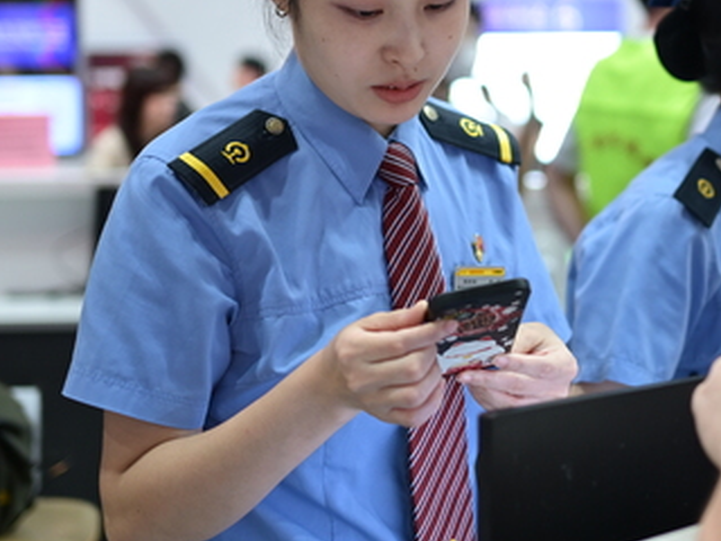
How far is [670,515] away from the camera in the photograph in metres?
1.16

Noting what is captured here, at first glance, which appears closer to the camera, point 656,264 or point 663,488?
point 663,488

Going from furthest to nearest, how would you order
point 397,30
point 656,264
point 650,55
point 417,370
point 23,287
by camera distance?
point 23,287, point 650,55, point 656,264, point 397,30, point 417,370

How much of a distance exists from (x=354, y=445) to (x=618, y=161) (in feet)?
7.84

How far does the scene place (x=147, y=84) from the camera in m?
5.99

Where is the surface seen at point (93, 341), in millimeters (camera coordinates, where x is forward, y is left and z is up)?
(1301, 246, -65)

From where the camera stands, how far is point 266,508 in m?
1.32

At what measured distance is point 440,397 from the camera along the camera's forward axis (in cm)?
123

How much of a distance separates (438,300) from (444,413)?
0.98 feet

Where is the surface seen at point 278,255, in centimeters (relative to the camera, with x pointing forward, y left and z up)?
(134, 8, 1)

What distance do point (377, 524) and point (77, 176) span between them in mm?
4114

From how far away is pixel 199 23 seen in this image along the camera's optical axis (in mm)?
11192

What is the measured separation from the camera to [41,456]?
191 inches

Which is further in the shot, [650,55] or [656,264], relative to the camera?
[650,55]

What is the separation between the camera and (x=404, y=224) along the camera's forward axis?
1.41m

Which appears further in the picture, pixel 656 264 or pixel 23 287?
pixel 23 287

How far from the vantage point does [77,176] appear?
524 centimetres

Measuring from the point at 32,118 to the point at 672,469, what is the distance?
4693mm

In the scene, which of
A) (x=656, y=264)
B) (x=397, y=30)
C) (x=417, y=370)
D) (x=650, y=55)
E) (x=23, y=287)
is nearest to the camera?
(x=417, y=370)

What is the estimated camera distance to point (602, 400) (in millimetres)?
1076

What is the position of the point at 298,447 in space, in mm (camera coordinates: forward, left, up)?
(1200, 52, -154)

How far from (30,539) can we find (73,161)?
7.83 metres

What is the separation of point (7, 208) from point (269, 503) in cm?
414
